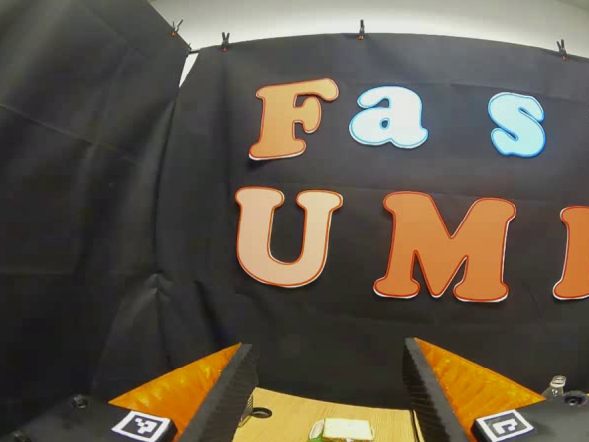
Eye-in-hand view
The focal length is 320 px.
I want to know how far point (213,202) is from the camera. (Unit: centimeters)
approximately 98.7 cm
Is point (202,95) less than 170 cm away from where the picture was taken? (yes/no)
yes
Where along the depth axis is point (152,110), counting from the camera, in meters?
approximately 0.980 m
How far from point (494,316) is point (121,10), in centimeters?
approximately 158.0 cm
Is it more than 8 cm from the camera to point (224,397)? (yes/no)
yes
